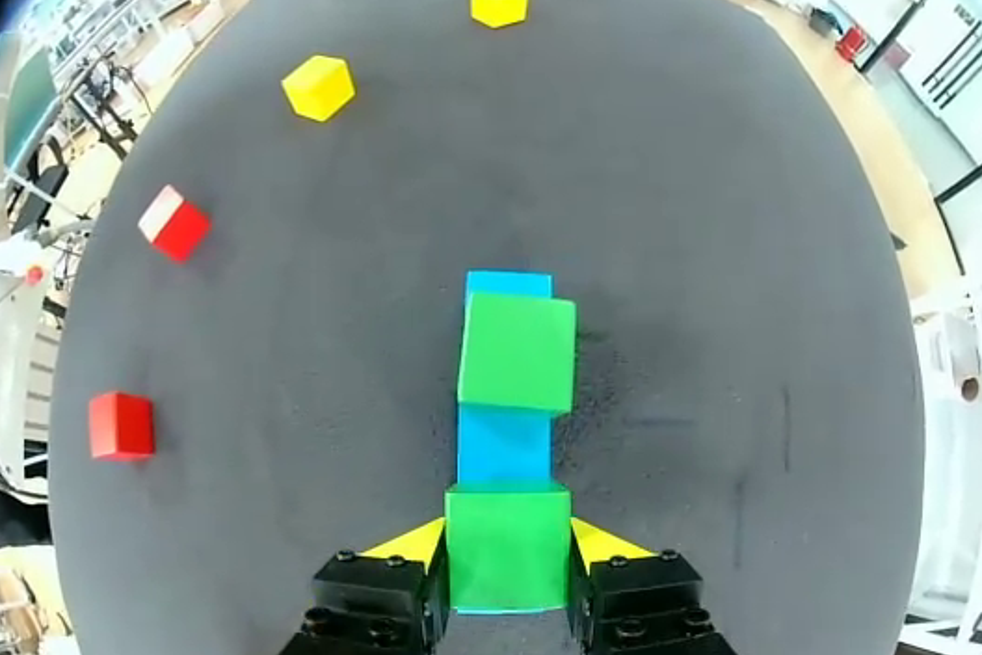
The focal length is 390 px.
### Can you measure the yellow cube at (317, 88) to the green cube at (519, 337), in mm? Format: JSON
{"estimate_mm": 204}

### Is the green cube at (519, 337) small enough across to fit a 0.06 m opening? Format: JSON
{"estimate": true}

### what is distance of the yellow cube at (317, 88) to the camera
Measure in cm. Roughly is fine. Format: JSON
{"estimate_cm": 16}

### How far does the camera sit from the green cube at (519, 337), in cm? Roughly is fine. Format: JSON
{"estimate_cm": 10}

